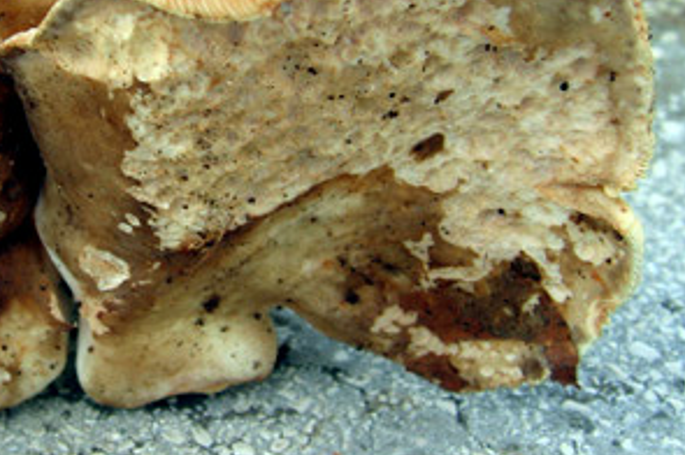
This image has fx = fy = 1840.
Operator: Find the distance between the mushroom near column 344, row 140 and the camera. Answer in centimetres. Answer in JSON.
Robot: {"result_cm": 28.4}
